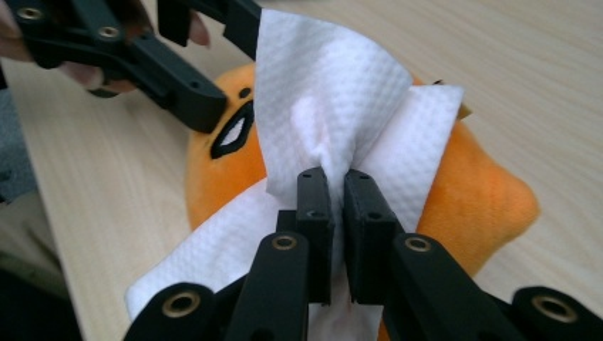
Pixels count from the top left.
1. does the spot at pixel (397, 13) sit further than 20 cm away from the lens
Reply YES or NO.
YES
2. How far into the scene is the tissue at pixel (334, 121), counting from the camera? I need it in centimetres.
Roughly 10.2 cm from the viewpoint.
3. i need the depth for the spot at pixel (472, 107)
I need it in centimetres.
I'd say 22.6 cm.
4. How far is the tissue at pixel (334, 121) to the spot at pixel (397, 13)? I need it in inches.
Around 9.8 in.
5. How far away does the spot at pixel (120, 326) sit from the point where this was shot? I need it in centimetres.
16.5 cm from the camera.
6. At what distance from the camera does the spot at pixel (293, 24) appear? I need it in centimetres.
About 10.8 cm from the camera.
